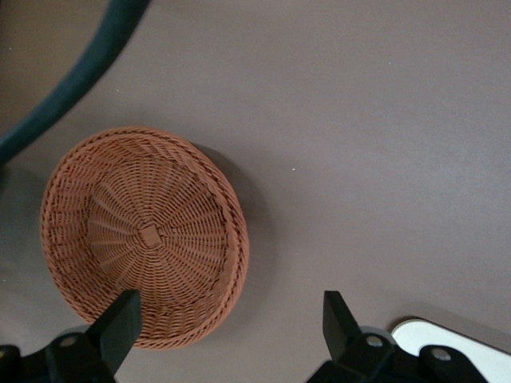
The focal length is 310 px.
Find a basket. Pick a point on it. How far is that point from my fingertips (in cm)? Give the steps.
Where the fingertips would meet: at (234, 294), depth ≈ 16.3 cm
Basket: at (140, 213), depth ≈ 42.8 cm
Forward = object depth − fingertip depth = 42.8 − 16.3 = 26.5 cm
Right of the fingertips ≈ -14.9 cm
Down from the fingertips ≈ -2.8 cm
Total distance = √(forward² + right² + down²) = √(26.5² + (-14.9)² + (-2.8)²) = 30.5 cm
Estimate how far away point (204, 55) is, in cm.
39.7
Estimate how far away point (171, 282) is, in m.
0.437
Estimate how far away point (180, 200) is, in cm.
41.3
